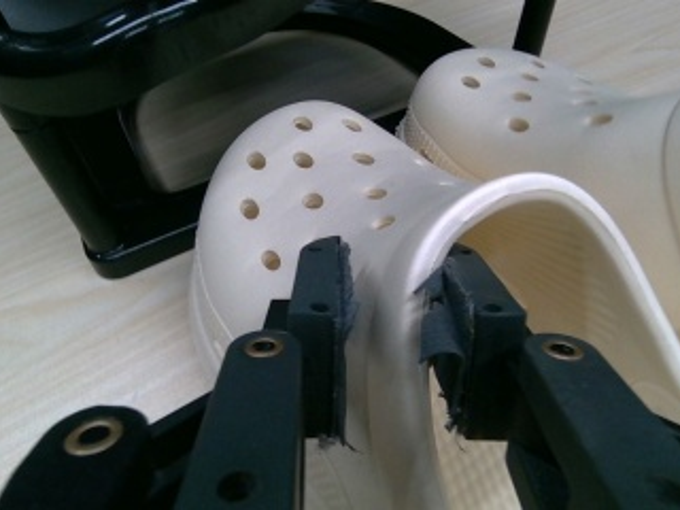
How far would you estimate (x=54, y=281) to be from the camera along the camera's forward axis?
21.5 cm

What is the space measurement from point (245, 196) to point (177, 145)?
148 millimetres

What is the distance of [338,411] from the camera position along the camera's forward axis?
79mm

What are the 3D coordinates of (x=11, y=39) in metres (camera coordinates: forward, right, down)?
(0.136, -0.097, -0.064)

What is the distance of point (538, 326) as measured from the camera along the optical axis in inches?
5.50

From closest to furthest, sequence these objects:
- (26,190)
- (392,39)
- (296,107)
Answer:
(296,107), (26,190), (392,39)

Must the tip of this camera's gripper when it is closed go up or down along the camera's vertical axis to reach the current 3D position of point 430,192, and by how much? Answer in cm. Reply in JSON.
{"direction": "up", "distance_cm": 2.4}

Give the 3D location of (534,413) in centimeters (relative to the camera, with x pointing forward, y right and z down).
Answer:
(6.7, 2.8, 2.3)

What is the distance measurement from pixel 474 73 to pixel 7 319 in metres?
0.229

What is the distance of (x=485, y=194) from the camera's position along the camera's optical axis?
0.293 ft

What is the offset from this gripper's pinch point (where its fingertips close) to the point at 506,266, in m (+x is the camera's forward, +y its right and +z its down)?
(0.026, 0.039, -0.004)

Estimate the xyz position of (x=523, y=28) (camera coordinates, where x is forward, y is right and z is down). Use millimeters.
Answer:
(254, 102, -126)

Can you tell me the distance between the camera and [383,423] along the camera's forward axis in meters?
0.084

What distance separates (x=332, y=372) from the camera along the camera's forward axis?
3.08 inches

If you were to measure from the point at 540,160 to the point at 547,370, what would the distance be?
0.365ft

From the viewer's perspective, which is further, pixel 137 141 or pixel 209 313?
pixel 137 141

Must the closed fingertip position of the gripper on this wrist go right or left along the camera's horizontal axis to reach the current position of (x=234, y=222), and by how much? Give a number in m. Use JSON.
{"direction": "left", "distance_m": 0.044}

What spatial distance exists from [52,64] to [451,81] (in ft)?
0.473

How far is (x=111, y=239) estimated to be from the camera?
20.5 cm

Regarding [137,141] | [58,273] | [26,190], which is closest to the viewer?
[58,273]

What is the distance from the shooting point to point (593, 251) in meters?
0.094

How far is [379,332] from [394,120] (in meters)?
0.199

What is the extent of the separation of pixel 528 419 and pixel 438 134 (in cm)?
14.1

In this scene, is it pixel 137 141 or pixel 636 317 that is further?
pixel 137 141

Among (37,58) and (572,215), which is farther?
(37,58)

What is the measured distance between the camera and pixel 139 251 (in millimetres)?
211

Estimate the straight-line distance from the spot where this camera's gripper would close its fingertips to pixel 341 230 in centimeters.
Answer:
2.1
